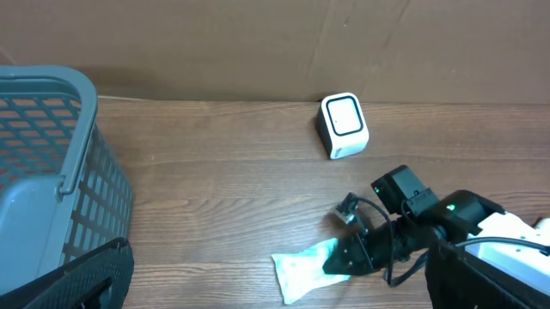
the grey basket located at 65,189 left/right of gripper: Left.
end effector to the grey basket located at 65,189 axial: 174mm.
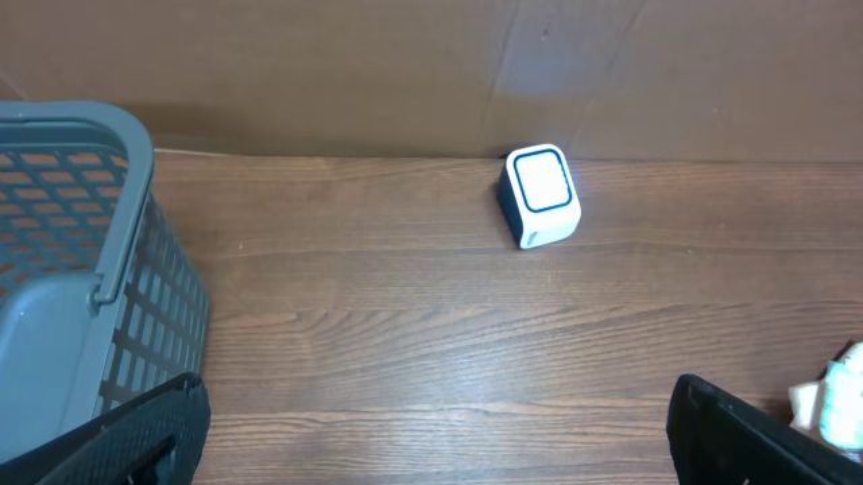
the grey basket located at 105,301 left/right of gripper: Left.
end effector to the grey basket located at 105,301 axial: 173mm.
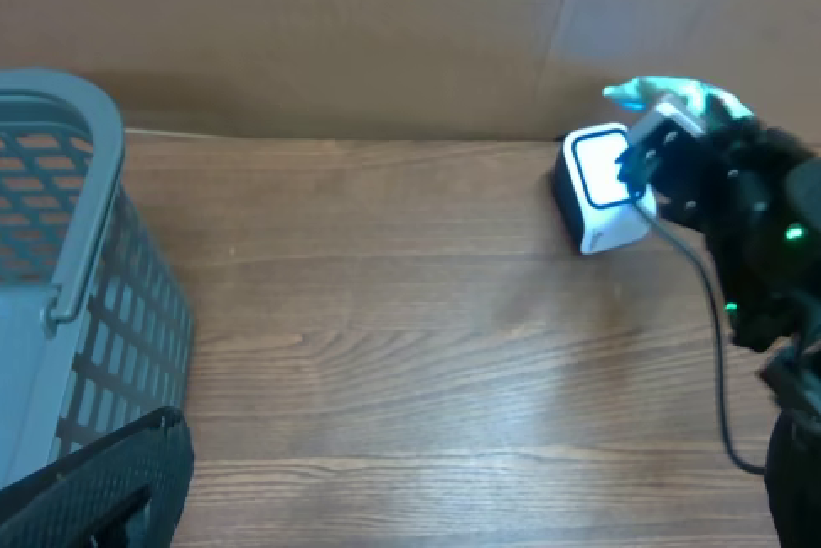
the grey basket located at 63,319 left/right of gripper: Left.
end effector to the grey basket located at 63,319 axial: 174mm.
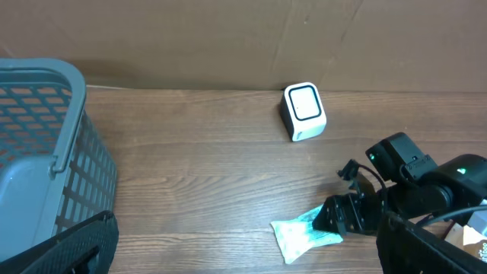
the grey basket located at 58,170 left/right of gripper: Left.
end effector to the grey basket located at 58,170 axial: 172mm.
